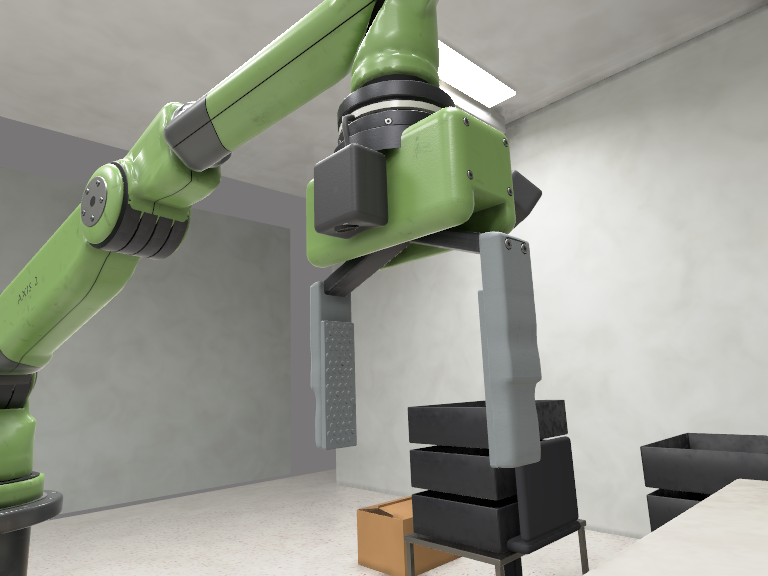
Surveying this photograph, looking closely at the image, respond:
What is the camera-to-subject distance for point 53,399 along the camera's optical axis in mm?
4799

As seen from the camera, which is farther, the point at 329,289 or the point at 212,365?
the point at 212,365

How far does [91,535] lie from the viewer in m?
3.916

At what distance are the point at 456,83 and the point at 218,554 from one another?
144.78 inches

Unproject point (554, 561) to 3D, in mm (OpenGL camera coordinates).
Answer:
(999, -1603, -2953)

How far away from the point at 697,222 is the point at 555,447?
6.664 ft

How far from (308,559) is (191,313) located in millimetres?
3516

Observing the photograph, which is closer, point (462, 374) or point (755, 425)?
point (755, 425)

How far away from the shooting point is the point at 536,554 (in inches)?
121.42

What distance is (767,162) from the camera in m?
3.000

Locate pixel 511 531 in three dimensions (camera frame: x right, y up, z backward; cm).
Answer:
(49.6, -94.7, -196.0)

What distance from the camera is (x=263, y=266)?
6627 millimetres

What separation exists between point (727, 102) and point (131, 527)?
17.510 ft

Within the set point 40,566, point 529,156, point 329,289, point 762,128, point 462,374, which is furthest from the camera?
point 462,374

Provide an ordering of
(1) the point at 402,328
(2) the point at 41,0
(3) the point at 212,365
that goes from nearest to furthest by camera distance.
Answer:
1. (2) the point at 41,0
2. (1) the point at 402,328
3. (3) the point at 212,365

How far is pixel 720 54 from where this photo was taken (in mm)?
3240

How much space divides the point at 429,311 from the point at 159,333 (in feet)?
9.926

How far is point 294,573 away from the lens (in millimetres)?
2931

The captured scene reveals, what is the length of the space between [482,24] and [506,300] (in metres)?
3.445

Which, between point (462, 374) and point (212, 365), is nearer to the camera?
point (462, 374)

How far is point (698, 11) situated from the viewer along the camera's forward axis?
10.257 ft

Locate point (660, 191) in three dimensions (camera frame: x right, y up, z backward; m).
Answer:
(1.877, 0.655, -3.420)

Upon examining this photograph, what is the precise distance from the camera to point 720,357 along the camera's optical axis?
307.1 centimetres
